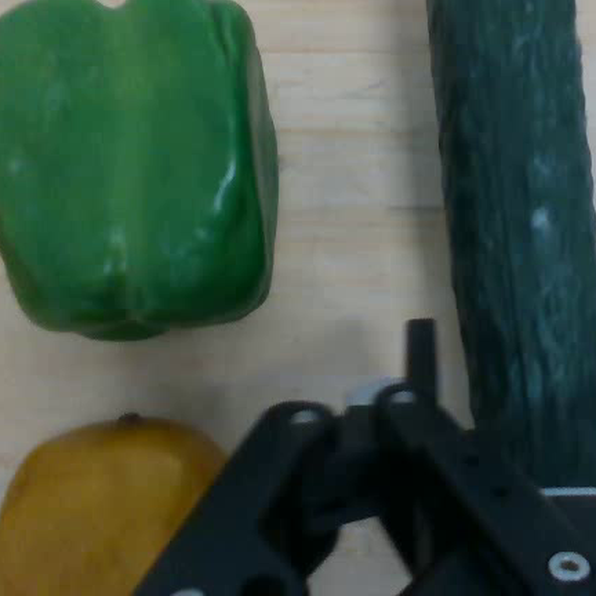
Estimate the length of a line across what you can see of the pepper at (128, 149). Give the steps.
Physical span ≈ 7.3 cm
Opposite edges: (118, 9), (143, 336)
Apparent span = √((143 − 118)² + (336 − 9)²) = 328 px
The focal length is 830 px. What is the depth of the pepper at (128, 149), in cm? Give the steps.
Distance from the camera = focal length × physical span ÷ apparent span = 830 × 7.3 ÷ 328 = 18.5 cm
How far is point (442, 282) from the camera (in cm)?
22.1
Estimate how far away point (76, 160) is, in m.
0.173
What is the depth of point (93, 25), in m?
0.180
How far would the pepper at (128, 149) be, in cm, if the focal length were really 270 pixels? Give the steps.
Distance from the camera = focal length × physical span ÷ apparent span = 270 × 7.3 ÷ 328 = 6.0 cm
